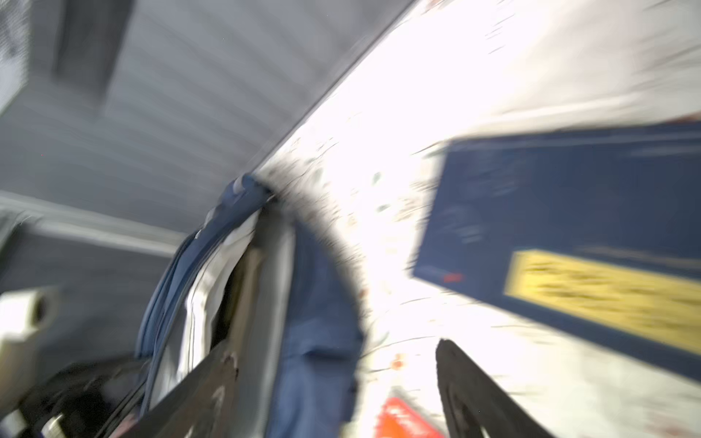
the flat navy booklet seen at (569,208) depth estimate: 16.5 cm
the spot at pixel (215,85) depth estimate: 44.1 cm
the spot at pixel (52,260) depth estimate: 61.3 cm
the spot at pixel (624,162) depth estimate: 15.4 cm
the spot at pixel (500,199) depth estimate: 19.4 cm
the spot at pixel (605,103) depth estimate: 16.1 cm
